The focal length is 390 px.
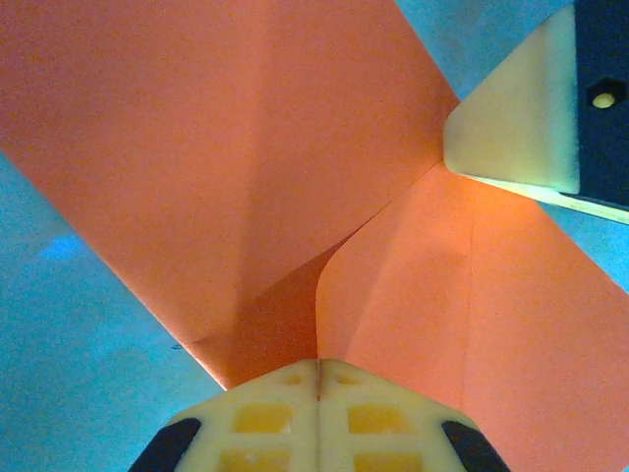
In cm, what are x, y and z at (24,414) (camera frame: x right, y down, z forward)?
(-5.8, 3.6, 7.6)

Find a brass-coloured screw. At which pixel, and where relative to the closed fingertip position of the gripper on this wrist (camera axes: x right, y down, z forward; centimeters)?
(603, 99), offset (5.2, -5.5, -2.5)

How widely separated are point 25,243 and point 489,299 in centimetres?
11.6

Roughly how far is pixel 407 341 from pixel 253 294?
4.3cm

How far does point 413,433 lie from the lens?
6.1cm

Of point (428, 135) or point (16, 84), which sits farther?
point (428, 135)

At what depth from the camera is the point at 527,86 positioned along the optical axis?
0.254ft

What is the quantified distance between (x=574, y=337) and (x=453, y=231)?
5.7 centimetres

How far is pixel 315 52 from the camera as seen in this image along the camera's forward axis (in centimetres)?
9.7

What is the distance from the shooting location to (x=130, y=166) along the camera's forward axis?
83 mm

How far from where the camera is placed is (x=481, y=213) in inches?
4.36

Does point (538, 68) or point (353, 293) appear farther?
point (353, 293)

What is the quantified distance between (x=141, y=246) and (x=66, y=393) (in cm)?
3.3

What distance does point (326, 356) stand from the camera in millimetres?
95

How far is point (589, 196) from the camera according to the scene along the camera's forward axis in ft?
0.226

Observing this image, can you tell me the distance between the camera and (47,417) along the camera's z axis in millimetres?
78

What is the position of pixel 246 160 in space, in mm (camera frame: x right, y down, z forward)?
(-16, -18, 91)
